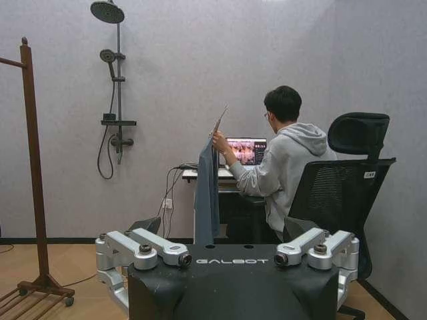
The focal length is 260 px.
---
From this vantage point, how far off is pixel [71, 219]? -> Roughly 235 cm.
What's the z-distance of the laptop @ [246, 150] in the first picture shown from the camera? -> Roughly 212 cm.
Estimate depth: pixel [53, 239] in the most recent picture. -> Roughly 237 cm.
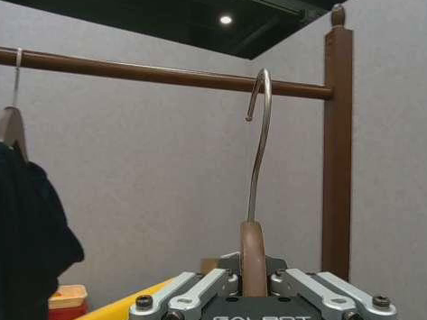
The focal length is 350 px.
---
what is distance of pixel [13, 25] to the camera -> Roughly 203 cm.
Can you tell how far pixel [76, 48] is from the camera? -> Roughly 213 cm.
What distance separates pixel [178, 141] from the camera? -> Roughly 233 cm.
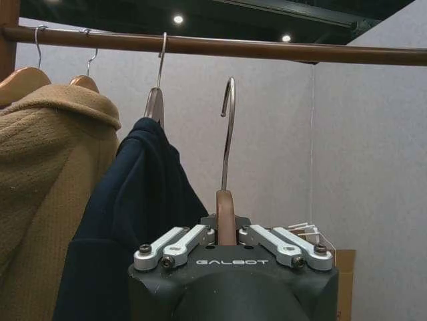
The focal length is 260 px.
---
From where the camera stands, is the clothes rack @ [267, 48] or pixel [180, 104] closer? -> The clothes rack @ [267, 48].
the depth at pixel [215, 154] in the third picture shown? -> Roughly 209 cm.
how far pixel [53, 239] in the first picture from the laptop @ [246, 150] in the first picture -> Roughly 191 cm.
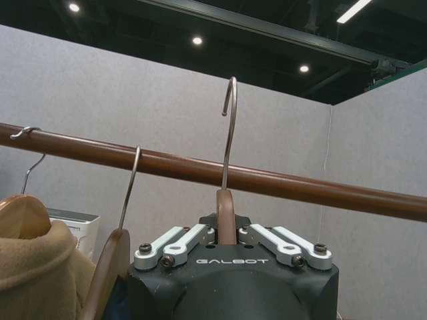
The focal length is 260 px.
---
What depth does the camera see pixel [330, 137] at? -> Roughly 211 cm.
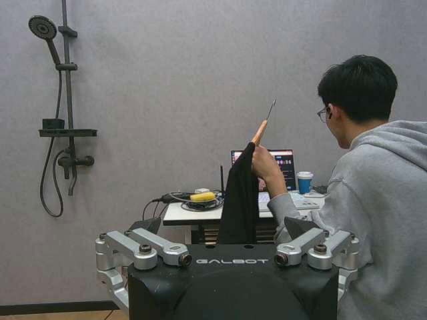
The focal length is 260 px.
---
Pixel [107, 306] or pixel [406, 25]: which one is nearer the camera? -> Pixel [406, 25].
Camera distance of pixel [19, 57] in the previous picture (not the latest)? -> Roughly 178 cm.
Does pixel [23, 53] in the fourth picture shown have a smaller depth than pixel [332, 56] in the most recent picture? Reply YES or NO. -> NO.
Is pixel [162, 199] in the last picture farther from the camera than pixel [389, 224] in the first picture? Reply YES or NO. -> NO.
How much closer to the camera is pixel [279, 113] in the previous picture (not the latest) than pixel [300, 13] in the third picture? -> 133 cm.
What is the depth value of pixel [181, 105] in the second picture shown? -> Roughly 235 cm.
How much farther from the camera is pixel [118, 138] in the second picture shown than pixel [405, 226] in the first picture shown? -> 77 cm.
